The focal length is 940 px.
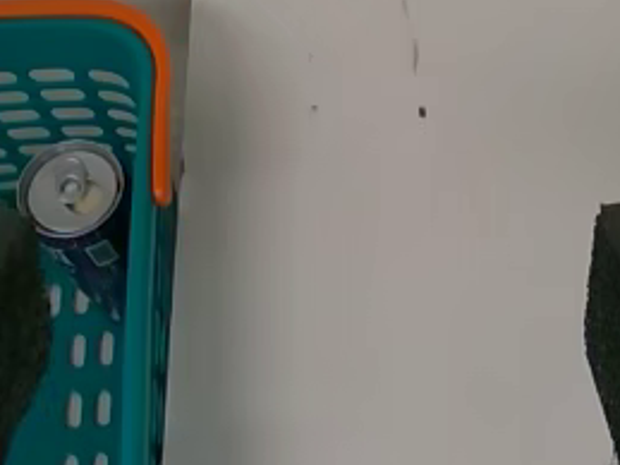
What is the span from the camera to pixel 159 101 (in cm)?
43.4

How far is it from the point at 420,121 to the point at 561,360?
14.3 cm

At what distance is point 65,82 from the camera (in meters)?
0.529

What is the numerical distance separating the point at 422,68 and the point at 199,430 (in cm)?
21.8

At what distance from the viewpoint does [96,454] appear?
1.892ft

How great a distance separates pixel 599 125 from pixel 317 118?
0.149m

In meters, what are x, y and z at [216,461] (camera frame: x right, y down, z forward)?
(-0.041, 0.103, 0.440)

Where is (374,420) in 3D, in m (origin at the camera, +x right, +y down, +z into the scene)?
(0.031, 0.085, 0.438)

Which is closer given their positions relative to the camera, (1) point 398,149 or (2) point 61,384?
(1) point 398,149

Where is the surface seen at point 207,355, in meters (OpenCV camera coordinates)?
(-0.048, 0.058, 0.458)

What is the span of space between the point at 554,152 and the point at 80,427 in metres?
0.327

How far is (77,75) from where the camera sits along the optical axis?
0.522 metres

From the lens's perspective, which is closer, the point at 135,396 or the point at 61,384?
the point at 135,396

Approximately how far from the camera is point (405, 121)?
19.35 inches

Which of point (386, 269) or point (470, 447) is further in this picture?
point (386, 269)

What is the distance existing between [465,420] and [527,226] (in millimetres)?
101

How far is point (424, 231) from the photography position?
46.8 centimetres

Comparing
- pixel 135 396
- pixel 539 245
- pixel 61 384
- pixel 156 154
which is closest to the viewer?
pixel 135 396

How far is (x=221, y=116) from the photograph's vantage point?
0.504m

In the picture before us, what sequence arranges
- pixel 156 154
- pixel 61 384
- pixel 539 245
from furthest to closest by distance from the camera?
1. pixel 61 384
2. pixel 539 245
3. pixel 156 154

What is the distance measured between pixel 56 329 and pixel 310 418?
236mm

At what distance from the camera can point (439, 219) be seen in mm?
470

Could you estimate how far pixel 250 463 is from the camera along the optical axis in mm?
438
